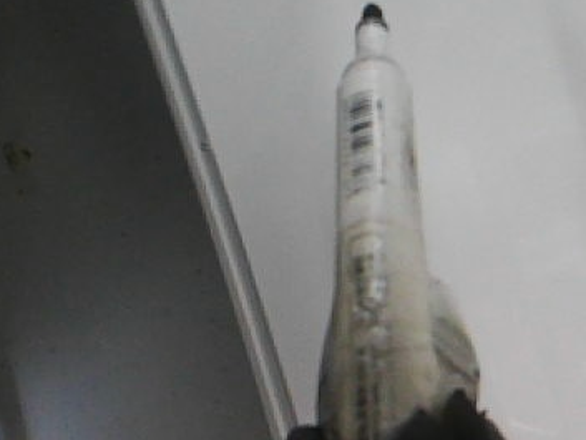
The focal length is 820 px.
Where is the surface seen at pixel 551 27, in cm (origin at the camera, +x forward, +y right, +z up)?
(27.5, 8.8, 6.5)

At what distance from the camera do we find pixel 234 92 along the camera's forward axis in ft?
1.266

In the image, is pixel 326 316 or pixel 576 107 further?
pixel 326 316

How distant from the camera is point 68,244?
3.503ft

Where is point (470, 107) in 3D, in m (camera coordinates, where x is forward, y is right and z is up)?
(0.299, 0.065, 0.042)

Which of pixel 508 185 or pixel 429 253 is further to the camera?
pixel 429 253

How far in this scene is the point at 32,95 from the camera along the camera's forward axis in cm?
111.2

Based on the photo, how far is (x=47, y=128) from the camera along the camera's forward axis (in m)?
1.103

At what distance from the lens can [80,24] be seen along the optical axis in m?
1.144

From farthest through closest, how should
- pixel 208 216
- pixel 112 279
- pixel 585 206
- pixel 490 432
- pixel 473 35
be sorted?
1. pixel 112 279
2. pixel 208 216
3. pixel 473 35
4. pixel 585 206
5. pixel 490 432

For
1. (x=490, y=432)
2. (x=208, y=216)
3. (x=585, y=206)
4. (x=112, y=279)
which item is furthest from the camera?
(x=112, y=279)

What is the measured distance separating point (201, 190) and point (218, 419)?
0.695 meters

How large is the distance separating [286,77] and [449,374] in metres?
0.147

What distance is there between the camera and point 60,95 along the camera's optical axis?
111.6cm

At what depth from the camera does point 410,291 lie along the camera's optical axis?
127 millimetres

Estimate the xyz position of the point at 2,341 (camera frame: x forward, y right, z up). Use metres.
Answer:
(1.023, -0.345, -0.146)

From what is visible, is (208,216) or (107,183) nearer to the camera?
(208,216)

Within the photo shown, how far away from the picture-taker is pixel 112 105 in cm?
112.2

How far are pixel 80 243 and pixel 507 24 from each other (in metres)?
0.860

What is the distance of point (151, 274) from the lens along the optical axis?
3.525 feet

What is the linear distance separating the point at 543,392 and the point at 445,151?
9.6 cm

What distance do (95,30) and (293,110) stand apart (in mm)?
849

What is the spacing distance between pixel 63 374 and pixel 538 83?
33.89 inches
